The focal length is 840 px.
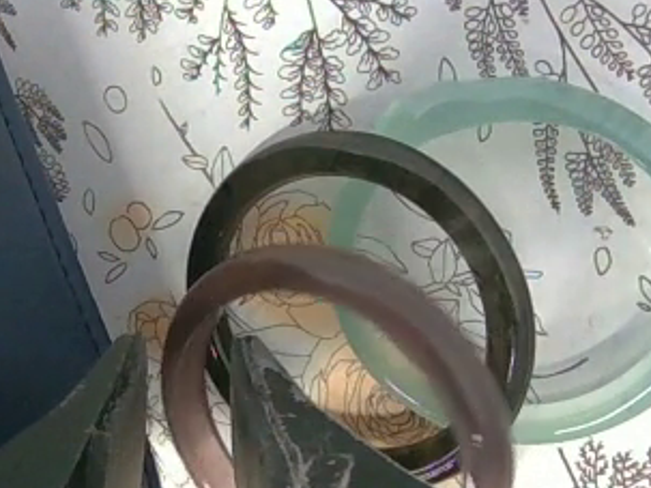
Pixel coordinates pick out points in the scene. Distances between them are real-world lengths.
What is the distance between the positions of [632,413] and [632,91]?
6.4 centimetres

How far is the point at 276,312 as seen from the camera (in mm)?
194

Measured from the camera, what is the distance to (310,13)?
178 mm

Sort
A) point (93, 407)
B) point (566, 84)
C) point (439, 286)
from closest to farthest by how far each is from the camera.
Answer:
1. point (93, 407)
2. point (566, 84)
3. point (439, 286)

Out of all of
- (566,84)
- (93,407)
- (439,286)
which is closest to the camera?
(93,407)

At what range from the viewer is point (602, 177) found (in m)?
0.172

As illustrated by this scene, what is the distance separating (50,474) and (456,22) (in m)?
0.124

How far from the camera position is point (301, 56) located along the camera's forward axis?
0.590 ft

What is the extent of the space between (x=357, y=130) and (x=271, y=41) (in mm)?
26

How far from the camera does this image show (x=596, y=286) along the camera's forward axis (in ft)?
0.580

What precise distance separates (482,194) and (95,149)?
8.9 centimetres

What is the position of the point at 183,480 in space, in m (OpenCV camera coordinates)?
(-0.036, 0.060, 0.210)

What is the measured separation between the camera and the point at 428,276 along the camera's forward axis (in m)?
0.184

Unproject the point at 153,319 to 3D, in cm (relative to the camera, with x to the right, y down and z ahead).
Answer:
(-4.2, 1.8, 20.2)

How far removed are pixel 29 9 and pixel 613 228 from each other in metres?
0.137

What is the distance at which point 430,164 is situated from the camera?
0.159 meters

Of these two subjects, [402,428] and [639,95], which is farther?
[402,428]

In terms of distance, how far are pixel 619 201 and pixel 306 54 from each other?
68 millimetres

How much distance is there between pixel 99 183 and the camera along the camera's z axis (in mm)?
197

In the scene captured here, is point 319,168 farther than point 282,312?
No

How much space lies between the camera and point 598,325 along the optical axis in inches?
7.02

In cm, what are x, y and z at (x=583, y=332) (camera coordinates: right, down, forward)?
(5.1, 1.8, 17.9)

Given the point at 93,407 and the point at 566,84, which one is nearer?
the point at 93,407
